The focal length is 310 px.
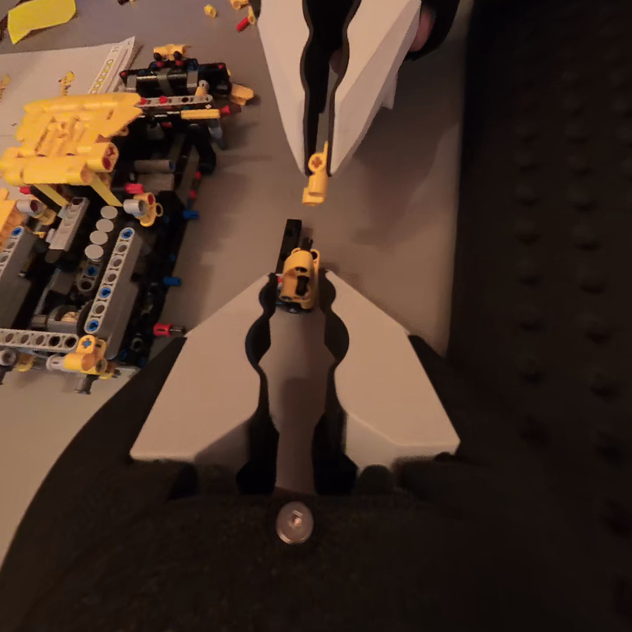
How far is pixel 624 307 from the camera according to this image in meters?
0.133

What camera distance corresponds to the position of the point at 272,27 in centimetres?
12.1

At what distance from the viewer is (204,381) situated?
0.259 feet

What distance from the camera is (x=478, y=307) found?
0.144 metres

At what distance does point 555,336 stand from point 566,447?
4.2 centimetres

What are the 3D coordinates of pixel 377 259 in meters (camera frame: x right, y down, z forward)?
(0.034, -0.032, 0.176)

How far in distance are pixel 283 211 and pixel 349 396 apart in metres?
0.149

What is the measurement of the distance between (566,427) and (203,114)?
0.233 metres

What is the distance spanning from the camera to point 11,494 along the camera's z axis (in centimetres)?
15.3

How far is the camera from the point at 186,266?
190 mm

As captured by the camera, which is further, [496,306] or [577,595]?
[496,306]

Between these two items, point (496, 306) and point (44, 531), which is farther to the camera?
point (496, 306)

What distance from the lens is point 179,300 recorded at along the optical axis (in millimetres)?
181

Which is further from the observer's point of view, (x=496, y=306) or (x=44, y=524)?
(x=496, y=306)

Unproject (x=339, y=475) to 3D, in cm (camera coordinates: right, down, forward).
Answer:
(1.0, 6.9, 14.1)

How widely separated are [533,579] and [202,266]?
186mm

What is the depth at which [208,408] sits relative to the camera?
0.072 m

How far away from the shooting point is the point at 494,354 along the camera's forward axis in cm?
13.4

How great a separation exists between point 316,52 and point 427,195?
0.098 m

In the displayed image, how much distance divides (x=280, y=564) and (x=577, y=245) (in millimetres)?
171

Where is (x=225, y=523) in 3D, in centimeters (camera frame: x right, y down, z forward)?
(-1.4, 3.3, 5.0)
